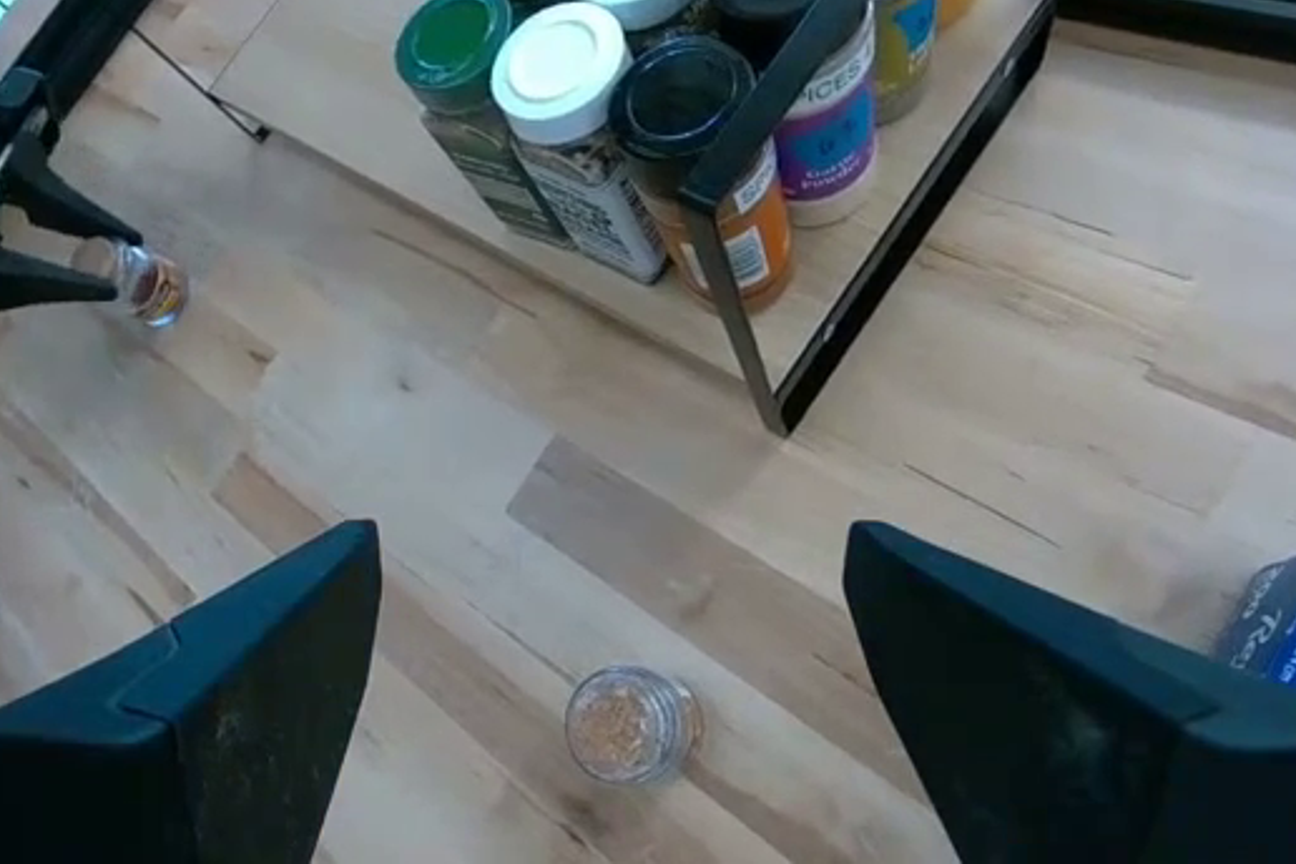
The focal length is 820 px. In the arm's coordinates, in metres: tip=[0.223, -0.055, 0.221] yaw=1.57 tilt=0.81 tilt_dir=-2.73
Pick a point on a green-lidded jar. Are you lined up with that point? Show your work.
Green-lidded jar: pixel (455, 33)
Where the gripper would land, going straight down: (805, 670)
Gap right in the picture ≈ -0.077 m
Gap up in the picture ≈ 0.199 m
Picture right, in the arm's axes = (cos(yaw), sin(yaw)) = (cos(1.57), sin(1.57)) = (0.001, 1.000)
Picture up, in the arm's axes = (-sin(yaw), cos(yaw)) = (-1.000, 0.001)
Move = gap right × picture right + gap up × picture up = -0.077 × (0.001, 1.000) + 0.199 × (-1.000, 0.001) = (-0.199, -0.077) m
Goal = tip + move = (0.223, -0.055) + (-0.199, -0.077) = (0.024, -0.132) m
Distance to move = √((-0.199)² + (-0.077)²) = 0.213 m
Lined up (within 0.02 m)? 0.213 ≥ 0.02, so no
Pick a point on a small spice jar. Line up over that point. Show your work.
Small spice jar: pixel (634, 717)
Where the gripper would land, going straight down: (805, 670)
Gap right in the picture ≈ -0.052 m
Gap up in the picture ≈ -0.017 m
Picture right, in the arm's axes = (cos(yaw), sin(yaw)) = (cos(1.57), sin(1.57)) = (0.001, 1.000)
Picture up, in the arm's axes = (-sin(yaw), cos(yaw)) = (-1.000, 0.001)
Move = gap right × picture right + gap up × picture up = -0.052 × (0.001, 1.000) + (-0.017) × (-1.000, 0.001) = (0.017, -0.052) m
Goal = tip + move = (0.223, -0.055) + (0.017, -0.052) = (0.240, -0.107) m
Distance to move = √(0.017² + (-0.052)²) = 0.055 m
Lined up already (within 0.02 m)? 0.055 ≥ 0.02, so no
